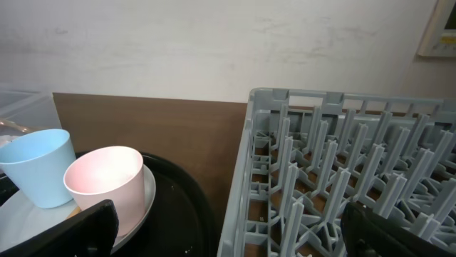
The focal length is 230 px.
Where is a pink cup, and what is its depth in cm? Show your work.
Position in the image: (103, 175)
Opposite edges: (84, 155), (143, 214)
Apparent span = √((143 − 84)² + (214 − 155)²) = 83 px
Real span ≈ 9.5 cm
Distance = focal length × real span / apparent span = 230 × 9.5 / 83 = 26.3 cm
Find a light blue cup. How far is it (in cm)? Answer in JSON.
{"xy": [33, 159], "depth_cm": 25.1}
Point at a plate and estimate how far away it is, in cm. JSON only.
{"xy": [26, 220], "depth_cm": 28.7}
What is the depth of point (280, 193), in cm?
31.9
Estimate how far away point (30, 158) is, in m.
0.292
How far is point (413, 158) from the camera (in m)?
0.375
